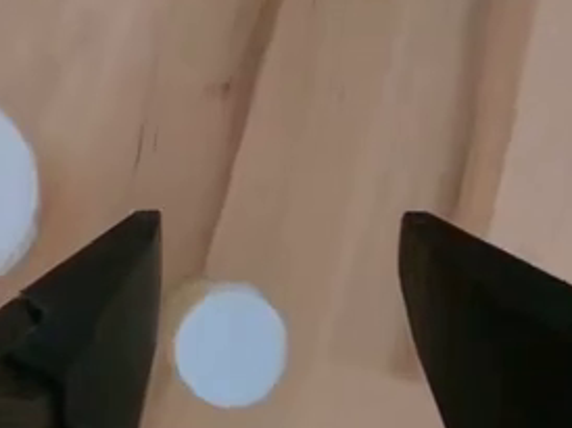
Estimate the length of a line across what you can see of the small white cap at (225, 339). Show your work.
True size ≈ 2.8 cm
Edge pixels: (225, 282), (225, 408)
Size in pixels = 408 - 282 = 126 px
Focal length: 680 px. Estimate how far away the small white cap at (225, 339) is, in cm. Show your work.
Distance = focal length × true size / size in pixels = 680 × 2.8 / 126 = 15.1 cm
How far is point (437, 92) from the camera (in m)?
0.24
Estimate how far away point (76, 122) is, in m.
0.22
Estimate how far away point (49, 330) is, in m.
0.07
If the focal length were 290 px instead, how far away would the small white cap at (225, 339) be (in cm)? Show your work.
Distance = focal length × true size / size in pixels = 290 × 2.8 / 126 = 6.4 cm
